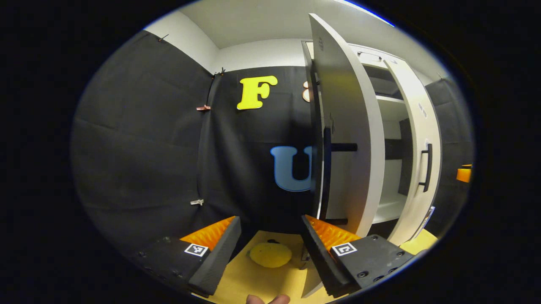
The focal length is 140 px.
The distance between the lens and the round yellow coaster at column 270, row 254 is 48 centimeters.
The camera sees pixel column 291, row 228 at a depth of 84 centimeters.
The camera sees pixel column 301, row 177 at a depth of 86 centimeters.
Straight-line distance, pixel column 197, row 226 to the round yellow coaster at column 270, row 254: 56 centimeters.
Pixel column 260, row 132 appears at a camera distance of 90 centimeters.
